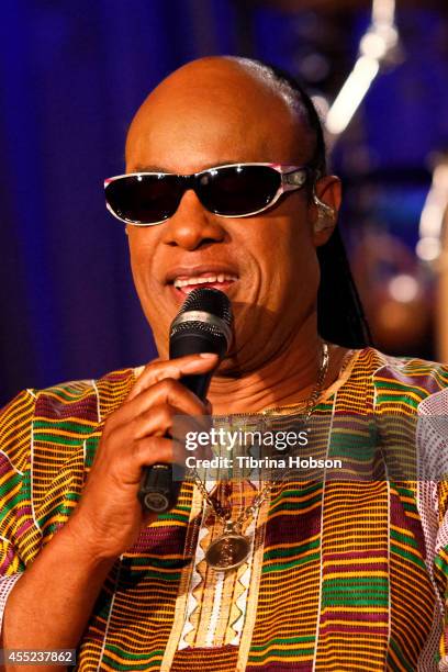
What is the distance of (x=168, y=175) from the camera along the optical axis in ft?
12.5

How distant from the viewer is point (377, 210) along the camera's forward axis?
9.59 m

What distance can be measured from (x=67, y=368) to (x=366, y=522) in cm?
335

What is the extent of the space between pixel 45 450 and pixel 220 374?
13.8 inches

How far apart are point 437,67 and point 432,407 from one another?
6701mm

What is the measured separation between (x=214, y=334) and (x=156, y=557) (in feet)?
2.31

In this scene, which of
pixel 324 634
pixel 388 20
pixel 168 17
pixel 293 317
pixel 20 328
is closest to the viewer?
pixel 324 634

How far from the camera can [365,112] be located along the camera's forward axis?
33.6 feet

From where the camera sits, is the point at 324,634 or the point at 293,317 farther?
the point at 293,317

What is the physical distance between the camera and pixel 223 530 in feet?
12.0

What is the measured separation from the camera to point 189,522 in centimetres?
372

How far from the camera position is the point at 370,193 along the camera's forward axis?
9.59 m

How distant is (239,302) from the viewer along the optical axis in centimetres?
382

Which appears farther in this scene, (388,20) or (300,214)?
(388,20)

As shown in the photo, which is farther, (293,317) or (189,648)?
(293,317)

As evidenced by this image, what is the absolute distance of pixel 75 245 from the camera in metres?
6.86

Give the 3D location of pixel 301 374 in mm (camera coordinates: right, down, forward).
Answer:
(145, 73, 4098)

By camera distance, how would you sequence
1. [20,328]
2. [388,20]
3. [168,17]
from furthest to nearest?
[388,20], [168,17], [20,328]

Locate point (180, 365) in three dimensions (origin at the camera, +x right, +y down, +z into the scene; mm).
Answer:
(-58, 39, 2904)

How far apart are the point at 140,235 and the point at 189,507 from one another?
0.52 meters

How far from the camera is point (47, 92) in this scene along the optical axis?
661 centimetres

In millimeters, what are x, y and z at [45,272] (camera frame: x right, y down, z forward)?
(-537, -190, 6582)

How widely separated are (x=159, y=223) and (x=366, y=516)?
69cm
